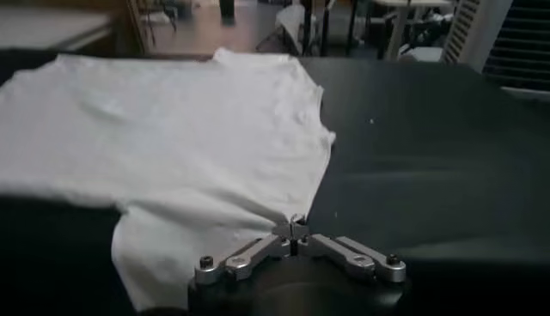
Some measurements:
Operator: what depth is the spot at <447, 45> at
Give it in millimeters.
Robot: Roughly 1317 mm from the viewpoint.
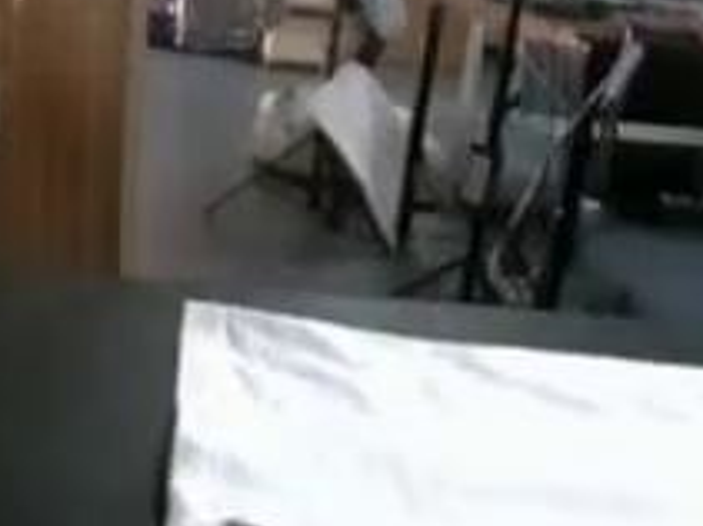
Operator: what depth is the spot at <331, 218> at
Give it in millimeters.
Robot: Roughly 3548 mm from the viewpoint.
